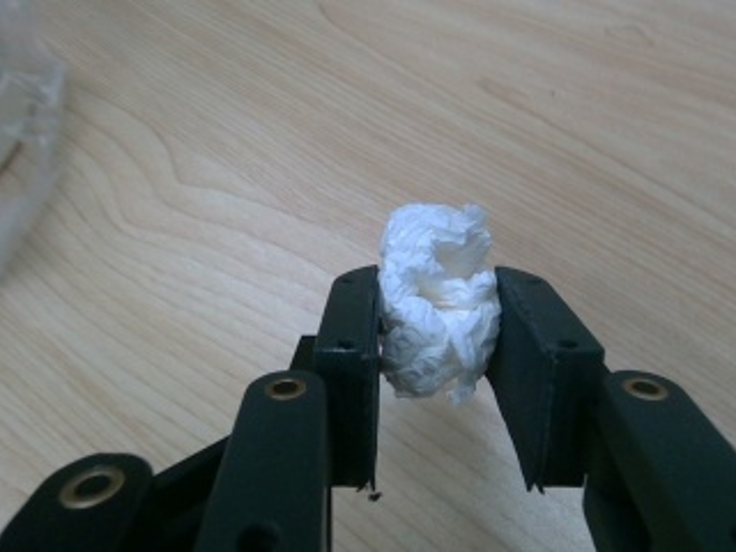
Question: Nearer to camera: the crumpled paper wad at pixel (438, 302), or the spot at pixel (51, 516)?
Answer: spot at pixel (51, 516)

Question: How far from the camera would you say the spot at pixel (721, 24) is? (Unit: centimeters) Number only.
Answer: 20.3

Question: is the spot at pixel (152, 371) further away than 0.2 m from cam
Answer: no

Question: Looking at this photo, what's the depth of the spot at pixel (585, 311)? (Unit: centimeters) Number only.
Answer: 15.5

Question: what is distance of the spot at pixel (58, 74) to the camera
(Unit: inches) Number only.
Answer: 8.7

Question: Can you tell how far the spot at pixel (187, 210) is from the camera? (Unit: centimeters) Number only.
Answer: 19.4

